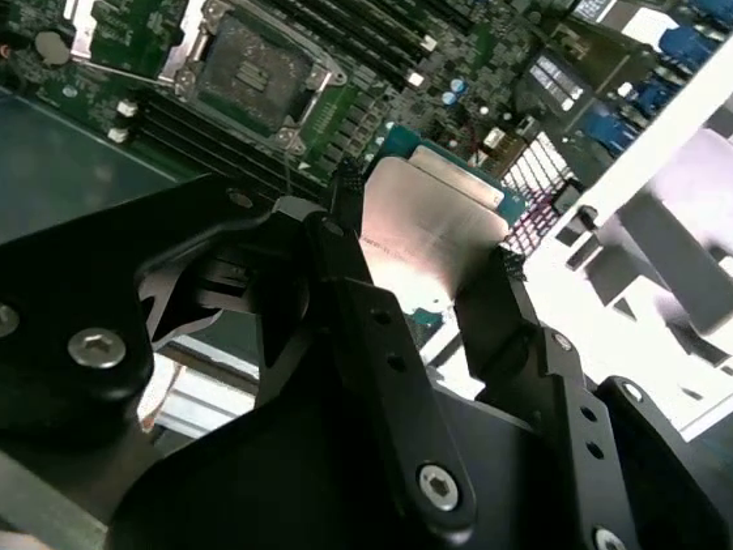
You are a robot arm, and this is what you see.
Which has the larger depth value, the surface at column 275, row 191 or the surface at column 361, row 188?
the surface at column 275, row 191
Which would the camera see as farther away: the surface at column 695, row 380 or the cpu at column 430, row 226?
the surface at column 695, row 380
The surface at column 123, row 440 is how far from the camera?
6.6 cm
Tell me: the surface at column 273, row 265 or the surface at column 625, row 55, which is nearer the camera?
the surface at column 273, row 265
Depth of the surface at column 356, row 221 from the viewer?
12.0 cm
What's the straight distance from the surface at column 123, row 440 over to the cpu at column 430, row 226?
10.0 cm
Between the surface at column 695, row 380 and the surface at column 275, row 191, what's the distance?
43.2 cm
